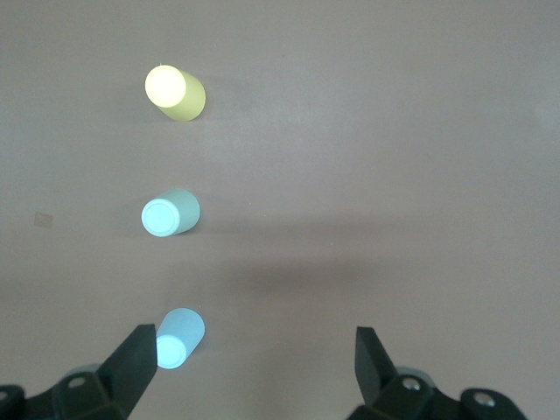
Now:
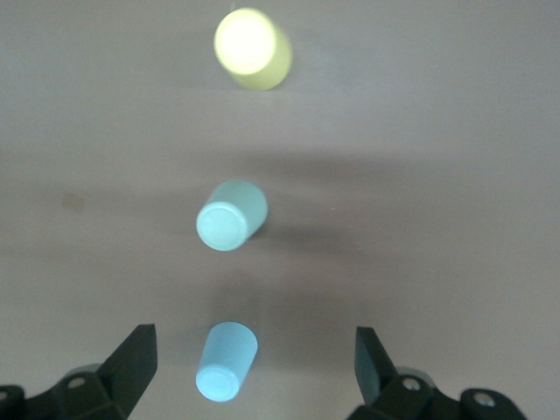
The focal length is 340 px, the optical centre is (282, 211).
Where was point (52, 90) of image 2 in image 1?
[26, 133]
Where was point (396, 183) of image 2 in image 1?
[293, 179]
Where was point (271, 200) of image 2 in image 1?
[202, 202]
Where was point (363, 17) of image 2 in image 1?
[252, 66]
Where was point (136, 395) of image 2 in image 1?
on the gripper
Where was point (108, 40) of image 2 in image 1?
[69, 94]
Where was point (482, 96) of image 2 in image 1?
[342, 112]
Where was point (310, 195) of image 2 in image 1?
[231, 195]
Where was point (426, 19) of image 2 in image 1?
[295, 65]
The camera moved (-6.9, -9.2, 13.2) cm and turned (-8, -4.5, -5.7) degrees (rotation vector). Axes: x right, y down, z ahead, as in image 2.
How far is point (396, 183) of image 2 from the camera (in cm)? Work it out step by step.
In image 1: (293, 179)
Lens distortion: small
Without the rotation = (293, 179) rotated by (8, 4.5, 5.7) degrees = (326, 133)
Parallax in x = 326 - 396 = -70 px
Pixels from centre = 326 - 282 = 44 px
Depth = (focal length * move right - pixels from centre * move ahead) / parallax = (340 * (-6.9) - 44 * 13.2) / (-70) = (-2346 - 580.8) / (-70) = -2926.8 / (-70) = 41.8 cm
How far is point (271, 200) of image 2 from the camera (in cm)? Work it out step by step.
In image 1: (202, 202)
Lens distortion: small
Without the rotation = (202, 202) rotated by (8, 4.5, 5.7) degrees = (232, 148)
Parallax in y = 148 - 200 = -52 px
Pixels from centre = 148 - 211 = -63 px
Depth = (focal length * move down - pixels from centre * move ahead) / parallax = (340 * (-9.2) - (-63) * 13.2) / (-52) = (-3128 - (-831.6)) / (-52) = -2296.4 / (-52) = 44.2 cm
